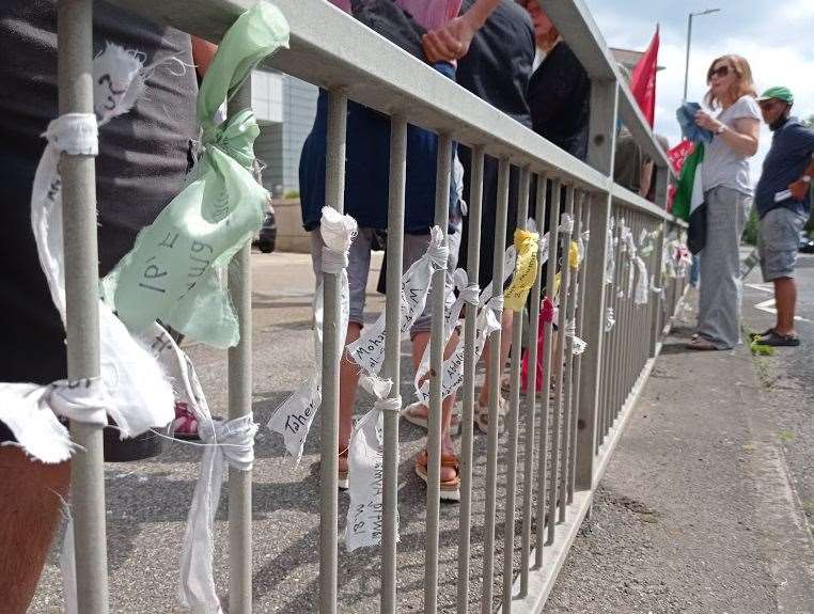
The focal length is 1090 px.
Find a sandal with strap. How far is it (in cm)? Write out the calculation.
Location: (423, 419)
Edge pixels: (402, 412), (459, 422)
Span in pixels = √((459 − 402)² + (422 − 412)²) = 58 px
Real span ≈ 18.7 cm
Depth = focal length × real span ÷ span in pixels = 1090 × 18.7 ÷ 58 = 351.4 cm
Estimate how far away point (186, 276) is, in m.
1.412
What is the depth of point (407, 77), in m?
1.704
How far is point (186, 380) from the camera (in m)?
1.461
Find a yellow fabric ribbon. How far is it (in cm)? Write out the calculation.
Location: (522, 270)
Edge pixels: (514, 310), (530, 233)
Span in pixels = √((530 − 514)² + (310 − 233)²) = 79 px
Real span ≈ 16.3 cm
Depth = focal length × real span ÷ span in pixels = 1090 × 16.3 ÷ 79 = 224.9 cm
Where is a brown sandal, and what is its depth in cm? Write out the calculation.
Location: (448, 485)
Edge pixels: (419, 452), (459, 500)
Span in pixels = √((459 − 419)² + (500 − 452)²) = 62 px
Real span ≈ 16.4 cm
Depth = focal length × real span ÷ span in pixels = 1090 × 16.4 ÷ 62 = 288.3 cm
